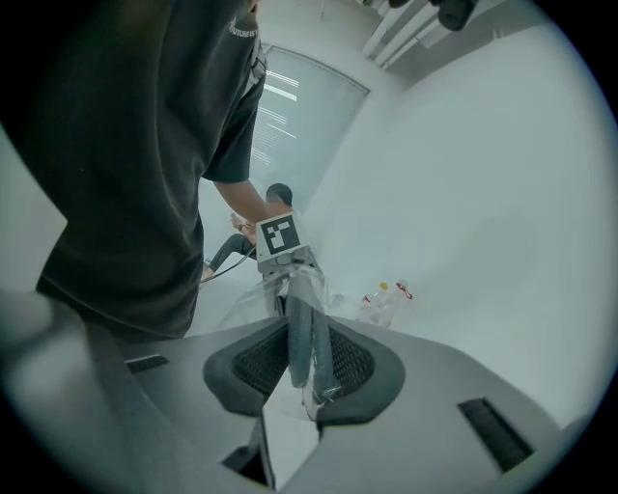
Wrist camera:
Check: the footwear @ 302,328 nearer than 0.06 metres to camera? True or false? false
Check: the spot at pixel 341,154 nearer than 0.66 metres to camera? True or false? false
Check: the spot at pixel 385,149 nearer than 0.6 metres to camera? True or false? false
